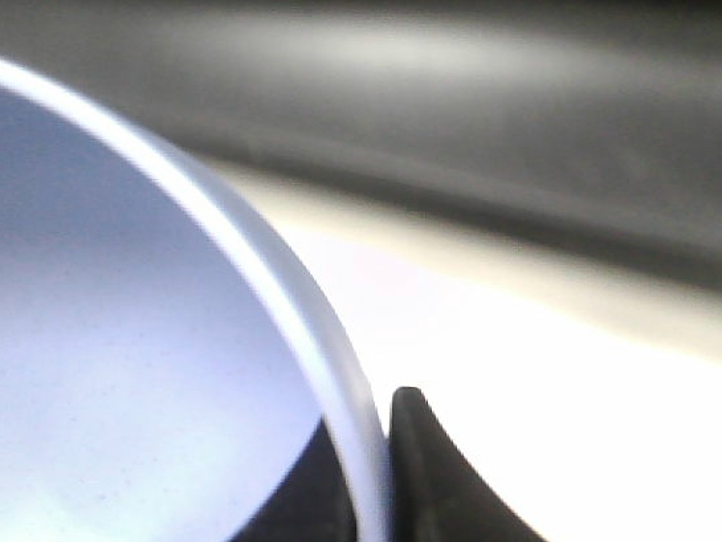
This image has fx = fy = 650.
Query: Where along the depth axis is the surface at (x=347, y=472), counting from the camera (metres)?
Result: That's 0.087 metres.
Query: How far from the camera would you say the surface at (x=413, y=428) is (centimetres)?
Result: Roughly 9.7 centimetres.
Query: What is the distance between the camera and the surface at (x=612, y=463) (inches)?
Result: It's about 13.4 inches away.
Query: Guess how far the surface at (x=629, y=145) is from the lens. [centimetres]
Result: Somewhere near 26.3 centimetres.
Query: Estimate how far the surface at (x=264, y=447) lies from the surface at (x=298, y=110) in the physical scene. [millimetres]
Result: Best guess: 216 millimetres.
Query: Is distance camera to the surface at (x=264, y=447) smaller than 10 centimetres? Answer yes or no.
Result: No
